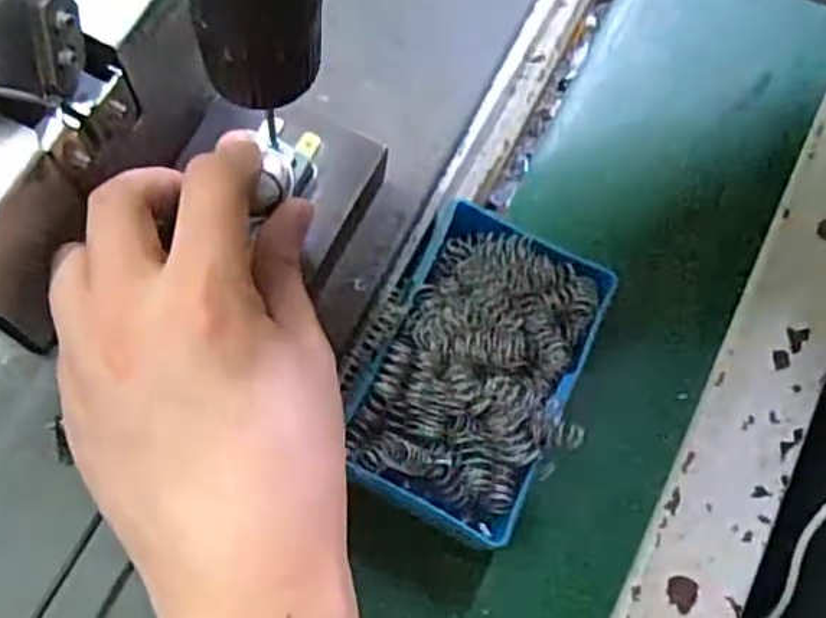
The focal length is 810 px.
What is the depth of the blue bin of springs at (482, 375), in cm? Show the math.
Edge pixels: (539, 239), (410, 511)
Actual size ≈ 11.4 cm
Apparent size = √((539 - 410)² + (511 - 239)²) = 301 px
Depth = focal length · actual size / apparent size = 810 · 11.4 / 301 = 30.7 cm
